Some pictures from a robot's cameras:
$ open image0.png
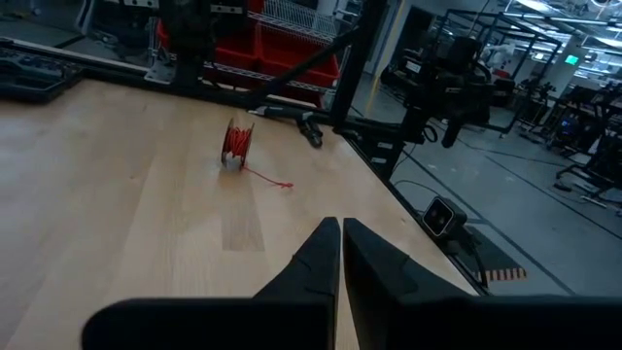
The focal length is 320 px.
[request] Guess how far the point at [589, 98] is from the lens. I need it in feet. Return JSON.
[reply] {"value_ft": 13.7}
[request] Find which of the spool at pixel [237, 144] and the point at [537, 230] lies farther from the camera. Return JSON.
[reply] {"value": "point at [537, 230]"}
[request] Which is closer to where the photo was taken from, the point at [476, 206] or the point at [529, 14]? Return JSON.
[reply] {"value": "point at [476, 206]"}
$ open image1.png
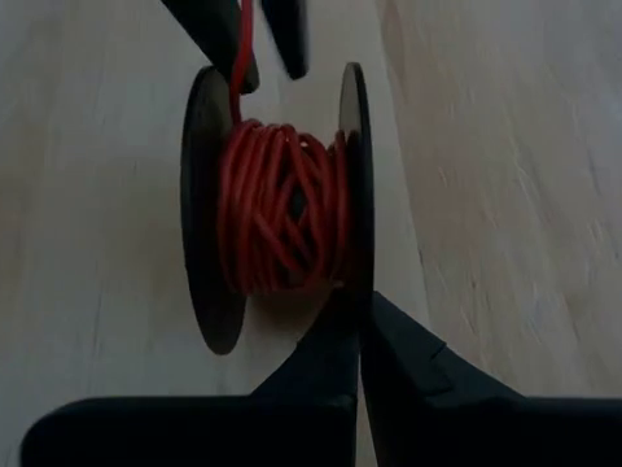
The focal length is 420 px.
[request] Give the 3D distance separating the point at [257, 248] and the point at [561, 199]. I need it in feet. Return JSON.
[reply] {"value_ft": 0.4}
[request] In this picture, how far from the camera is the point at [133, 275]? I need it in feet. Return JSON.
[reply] {"value_ft": 0.4}
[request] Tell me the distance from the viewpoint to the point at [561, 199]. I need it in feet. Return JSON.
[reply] {"value_ft": 0.5}
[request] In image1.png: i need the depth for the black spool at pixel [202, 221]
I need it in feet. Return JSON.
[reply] {"value_ft": 0.3}
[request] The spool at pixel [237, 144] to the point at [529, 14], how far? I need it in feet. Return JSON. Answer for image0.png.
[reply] {"value_ft": 18.4}
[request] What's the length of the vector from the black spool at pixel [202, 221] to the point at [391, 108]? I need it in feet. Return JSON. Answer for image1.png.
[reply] {"value_ft": 0.3}
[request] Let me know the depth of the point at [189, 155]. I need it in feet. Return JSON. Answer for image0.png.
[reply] {"value_ft": 1.5}
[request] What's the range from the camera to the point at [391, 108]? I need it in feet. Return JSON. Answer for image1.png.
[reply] {"value_ft": 0.5}
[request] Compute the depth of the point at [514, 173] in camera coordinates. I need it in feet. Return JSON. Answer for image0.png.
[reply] {"value_ft": 13.8}
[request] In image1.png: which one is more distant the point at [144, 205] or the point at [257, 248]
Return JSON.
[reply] {"value": "point at [144, 205]"}
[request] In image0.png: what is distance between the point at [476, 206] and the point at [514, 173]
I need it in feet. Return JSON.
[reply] {"value_ft": 5.9}
